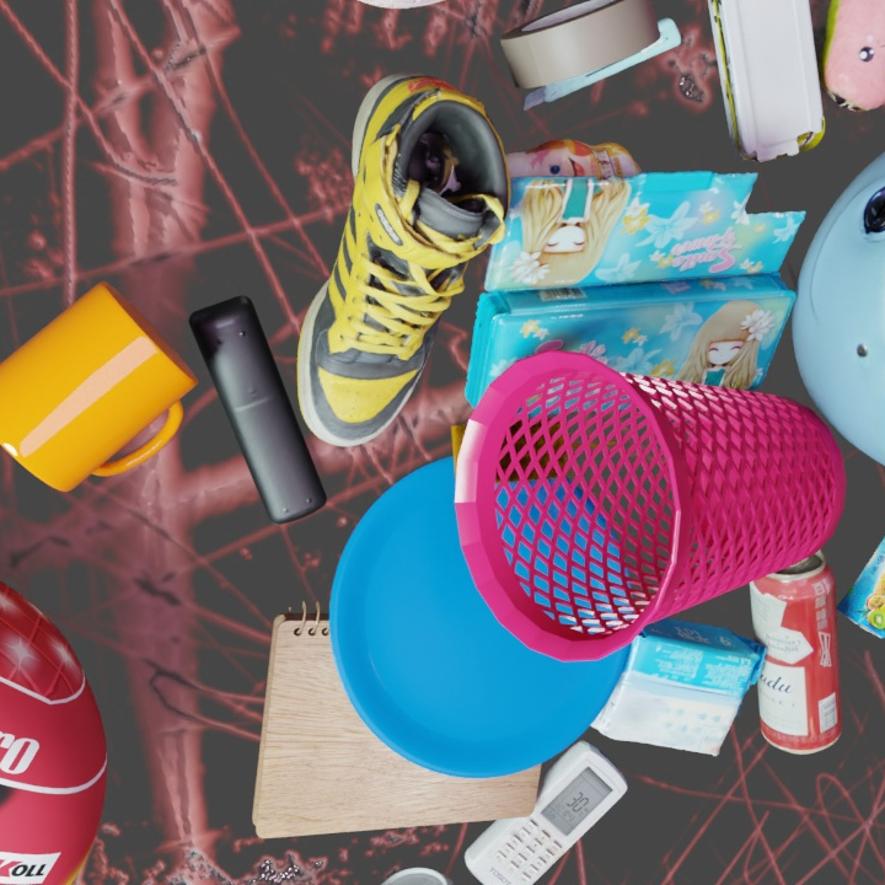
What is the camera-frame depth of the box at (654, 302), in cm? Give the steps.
Edge pixels: (476, 304), (794, 293)
Physical size across the line of sight ~ 21.1 cm
Size in pixels = sqrt((794 - 476)**2 + (304 - 293)**2) = 318 px
Focal length ~ 1130 px
Depth = focal length * physical size / size in pixels = 1130 * 21.1 / 318 = 75.0 cm
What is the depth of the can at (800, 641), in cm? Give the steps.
Edge pixels: (792, 565), (804, 754)
Physical size across the line of sight ~ 15.4 cm
Size in pixels = sqrt((804 - 792)**2 + (754 - 565)**2) = 189 px
Depth = focal length * physical size / size in pixels = 1130 * 15.4 / 189 = 92.1 cm
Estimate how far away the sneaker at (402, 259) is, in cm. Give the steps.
Edge pixels: (442, 80), (345, 445)
Physical size across the line of sight ~ 22.6 cm
Size in pixels = sqrt((442 - 345)**2 + (445 - 80)**2) = 378 px
Depth = focal length * physical size / size in pixels = 1130 * 22.6 / 378 = 67.6 cm
